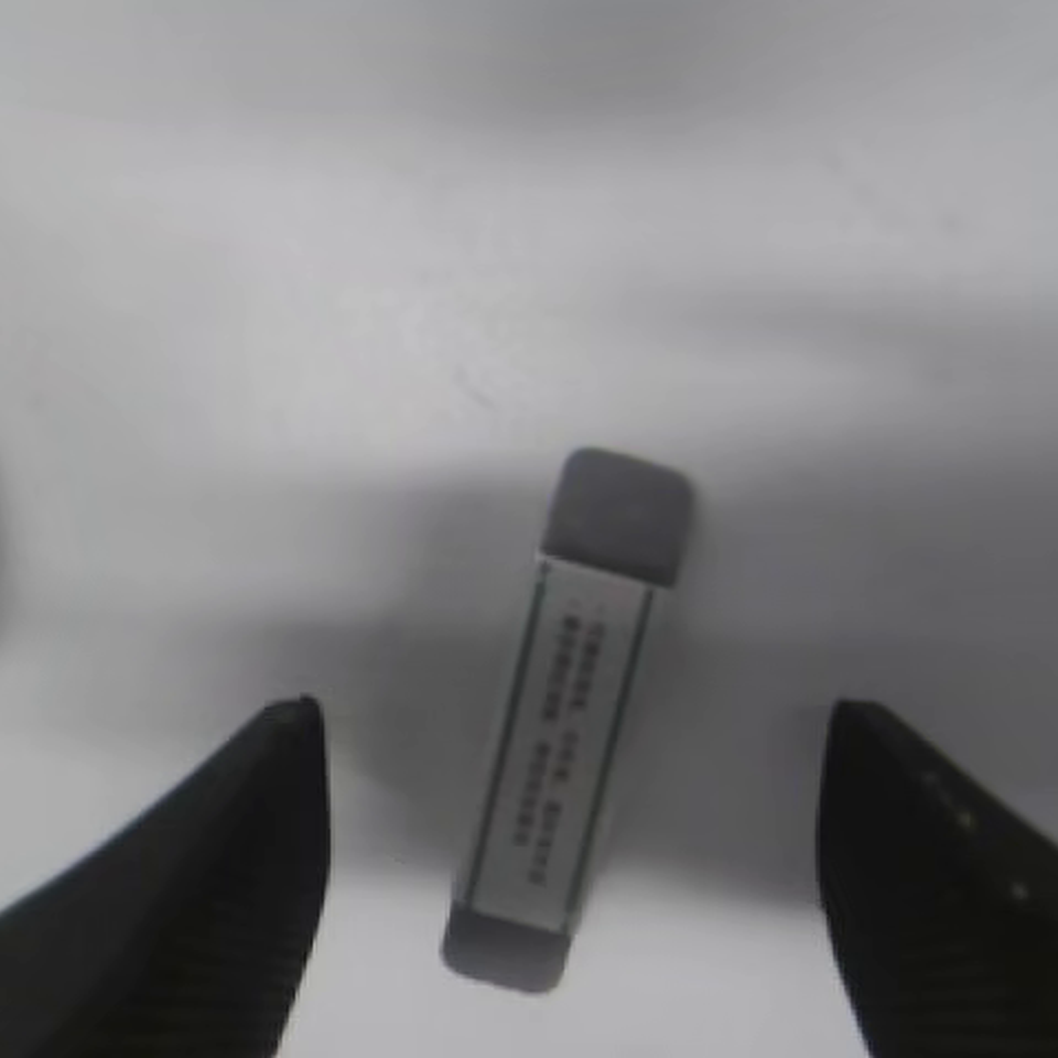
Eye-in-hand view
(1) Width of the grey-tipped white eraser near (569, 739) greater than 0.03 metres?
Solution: No.
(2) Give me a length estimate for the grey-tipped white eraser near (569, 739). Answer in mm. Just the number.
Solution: 65
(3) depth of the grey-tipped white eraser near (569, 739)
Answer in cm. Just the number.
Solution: 12.2
